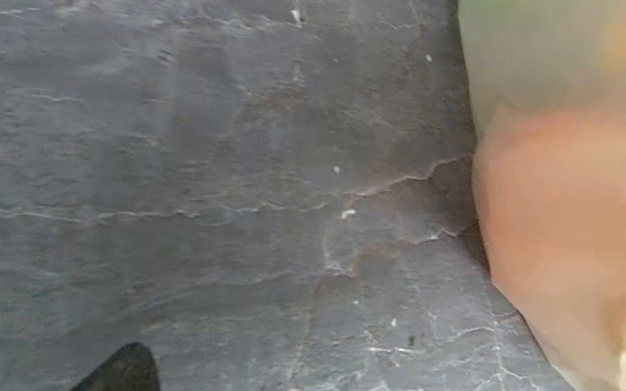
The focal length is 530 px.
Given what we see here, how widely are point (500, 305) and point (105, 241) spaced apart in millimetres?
132

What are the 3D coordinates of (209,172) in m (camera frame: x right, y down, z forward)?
(-0.031, -0.008, 0.178)

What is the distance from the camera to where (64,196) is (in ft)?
0.557

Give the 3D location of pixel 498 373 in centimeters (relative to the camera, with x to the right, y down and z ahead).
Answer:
(6.6, 5.8, 19.2)

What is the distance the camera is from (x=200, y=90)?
0.590ft

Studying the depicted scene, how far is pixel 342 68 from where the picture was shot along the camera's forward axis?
0.191 meters

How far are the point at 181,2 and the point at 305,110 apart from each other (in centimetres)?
5.3

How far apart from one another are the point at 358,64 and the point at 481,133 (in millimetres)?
52

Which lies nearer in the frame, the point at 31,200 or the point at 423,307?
the point at 31,200

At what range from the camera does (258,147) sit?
0.182 meters

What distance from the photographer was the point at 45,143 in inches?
6.69

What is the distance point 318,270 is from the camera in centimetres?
18.3

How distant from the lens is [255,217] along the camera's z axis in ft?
0.591

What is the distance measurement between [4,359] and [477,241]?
14.3 cm

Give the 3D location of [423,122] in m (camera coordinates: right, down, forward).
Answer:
(0.042, -0.026, 0.196)

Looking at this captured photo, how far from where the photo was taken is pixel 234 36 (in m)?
0.184

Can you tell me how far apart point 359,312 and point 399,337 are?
16 millimetres

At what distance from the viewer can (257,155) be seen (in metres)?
0.182

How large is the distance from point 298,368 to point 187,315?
0.037 metres
